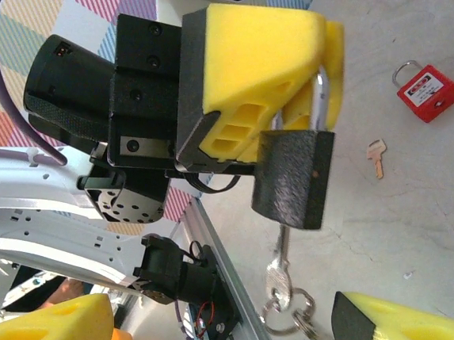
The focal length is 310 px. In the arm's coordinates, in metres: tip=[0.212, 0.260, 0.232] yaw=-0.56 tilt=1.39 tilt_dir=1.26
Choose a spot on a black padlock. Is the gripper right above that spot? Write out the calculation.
Black padlock: pixel (294, 179)
Going straight down, the gripper lands: right of the image
Error right in the image ≈ 0.037 m, after correcting for the viewing angle (in raw pixels, the point is left of the landing spot)
Error up in the image ≈ 0.023 m
Image right, in the arm's axes = (cos(yaw), sin(yaw)) = (cos(-0.56), sin(-0.56)) = (0.847, -0.531)
Image up, in the arm's axes = (-sin(yaw), cos(yaw)) = (0.531, 0.847)
Move = error right × image right + error up × image up = 0.037 × (0.847, -0.531) + 0.023 × (0.531, 0.847) = (0.044, 0.000) m
Target = tip + move = (0.212, 0.260) + (0.044, 0.000) = (0.256, 0.260) m
Length of the move = √(0.044² + 0.000²) = 0.044 m
Lined up (within 0.02 m)? 0.044 ≥ 0.02, so no
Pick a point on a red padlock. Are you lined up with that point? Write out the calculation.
Red padlock: pixel (429, 92)
Going straight down, the gripper lands: right of the image
Error right in the image ≈ 0.080 m, after correcting for the viewing angle (in raw pixels, the point is left of the landing spot)
Error up in the image ≈ 0.238 m
Image right, in the arm's axes = (cos(yaw), sin(yaw)) = (cos(-0.56), sin(-0.56)) = (0.847, -0.531)
Image up, in the arm's axes = (-sin(yaw), cos(yaw)) = (0.531, 0.847)
Move = error right × image right + error up × image up = 0.080 × (0.847, -0.531) + 0.238 × (0.531, 0.847) = (0.194, 0.159) m
Target = tip + move = (0.212, 0.260) + (0.194, 0.159) = (0.406, 0.419) m
Length of the move = √(0.194² + 0.159²) = 0.251 m
Lined up (within 0.02 m)? 0.251 ≥ 0.02, so no
